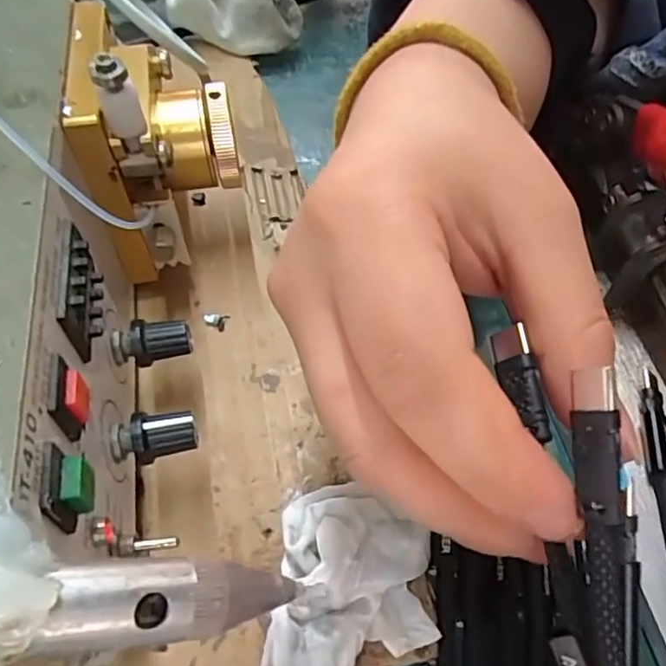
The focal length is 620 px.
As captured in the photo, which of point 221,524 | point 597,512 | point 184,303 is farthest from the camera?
point 184,303

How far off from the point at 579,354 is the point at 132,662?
0.14 metres

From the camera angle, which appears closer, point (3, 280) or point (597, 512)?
point (597, 512)

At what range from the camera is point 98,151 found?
18.2 cm

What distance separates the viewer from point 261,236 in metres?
0.25

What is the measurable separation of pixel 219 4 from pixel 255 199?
0.11 meters

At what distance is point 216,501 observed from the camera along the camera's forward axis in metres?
0.19

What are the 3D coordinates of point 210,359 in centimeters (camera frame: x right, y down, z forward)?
(-4.2, 1.0, 21.7)

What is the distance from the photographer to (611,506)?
95mm

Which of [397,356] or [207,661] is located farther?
[207,661]

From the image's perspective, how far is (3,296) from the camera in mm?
129

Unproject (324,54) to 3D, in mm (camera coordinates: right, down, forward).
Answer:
(-4, -139, 318)

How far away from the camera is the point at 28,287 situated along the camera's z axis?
130mm

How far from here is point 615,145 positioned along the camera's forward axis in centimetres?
20.5

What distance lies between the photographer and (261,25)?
301 mm

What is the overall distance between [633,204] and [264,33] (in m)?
0.19

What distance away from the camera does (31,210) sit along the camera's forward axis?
5.71 inches

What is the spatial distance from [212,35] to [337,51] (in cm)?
6.1

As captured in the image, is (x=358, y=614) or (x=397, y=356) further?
(x=358, y=614)

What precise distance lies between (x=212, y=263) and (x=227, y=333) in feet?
0.11

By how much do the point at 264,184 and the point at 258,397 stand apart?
102 mm

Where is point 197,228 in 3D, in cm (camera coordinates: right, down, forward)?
(-5.3, -4.1, 24.9)

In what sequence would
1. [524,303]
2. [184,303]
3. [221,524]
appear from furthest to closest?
[184,303] → [221,524] → [524,303]
